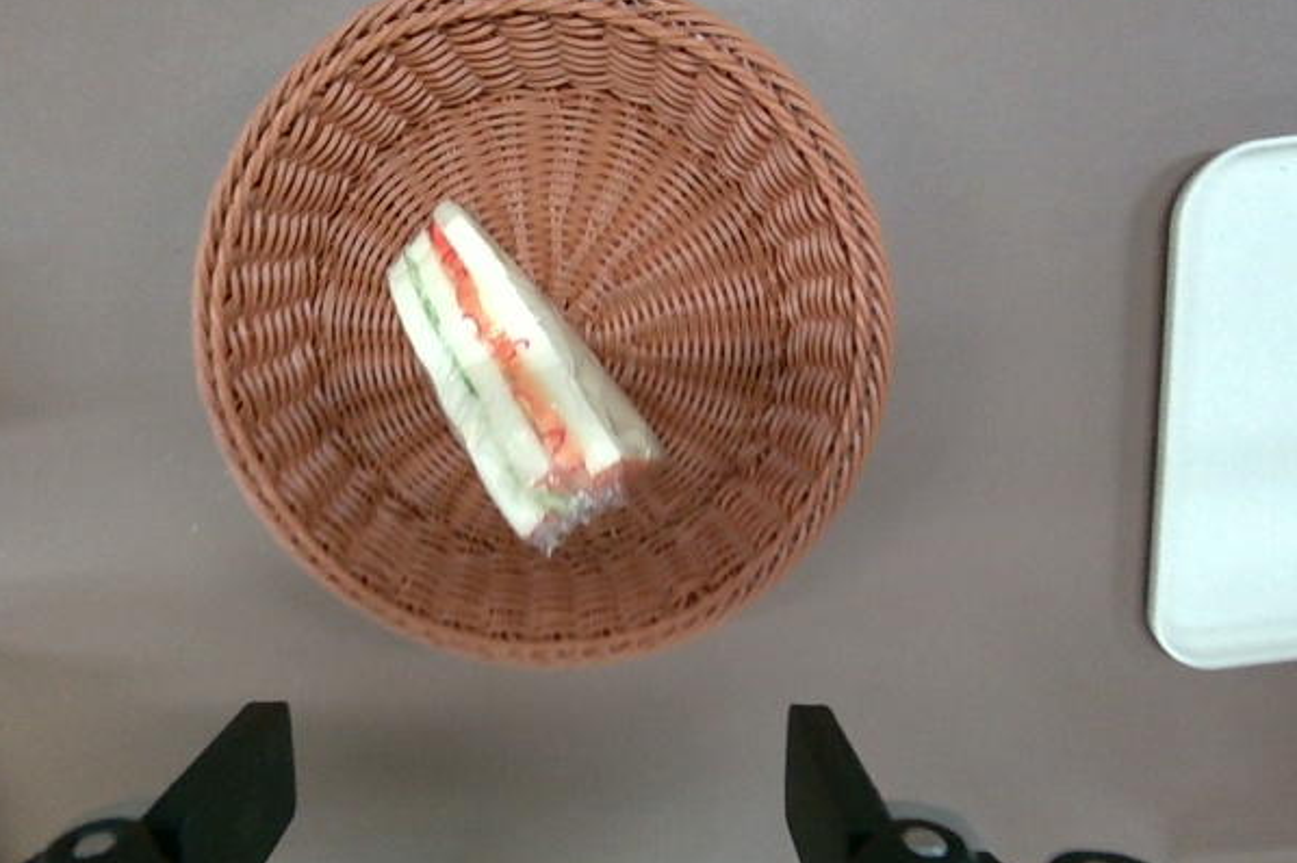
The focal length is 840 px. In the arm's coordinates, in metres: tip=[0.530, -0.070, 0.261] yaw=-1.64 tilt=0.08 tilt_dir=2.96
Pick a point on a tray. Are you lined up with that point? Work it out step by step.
Tray: at (1233, 395)
Spot straight below the gripper: (574, 505)
Offset right in the picture ≈ 0.320 m
Offset up in the picture ≈ 0.013 m
Picture right, in the arm's axes = (cos(yaw), sin(yaw)) = (cos(-1.64), sin(-1.64)) = (-0.069, -0.998)
Picture up, in the arm's axes = (-sin(yaw), cos(yaw)) = (0.998, -0.069)
Move = offset right × picture right + offset up × picture up = 0.320 × (-0.069, -0.998) + 0.013 × (0.998, -0.069) = (-0.009, -0.320) m
Goal = tip + move = (0.530, -0.070) + (-0.009, -0.320) = (0.521, -0.390) m
Distance to move = √((-0.009)² + (-0.320)²) = 0.320 m
Lined up (within 0.02 m)? 0.320 ≥ 0.02, so no
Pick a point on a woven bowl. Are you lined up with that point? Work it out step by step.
Woven bowl: at (755, 241)
Spot straight below the gripper: (574, 505)
Offset right in the picture ≈ 0.078 m
Offset up in the picture ≈ 0.089 m
Picture right, in the arm's axes = (cos(yaw), sin(yaw)) = (cos(-1.64), sin(-1.64)) = (-0.069, -0.998)
Picture up, in the arm's axes = (-sin(yaw), cos(yaw)) = (0.998, -0.069)
Move = offset right × picture right + offset up × picture up = 0.078 × (-0.069, -0.998) + 0.089 × (0.998, -0.069) = (0.083, -0.084) m
Goal = tip + move = (0.530, -0.070) + (0.083, -0.084) = (0.613, -0.154) m
Distance to move = √(0.083² + (-0.084)²) = 0.118 m
Lined up (within 0.02 m)? 0.118 ≥ 0.02, so no
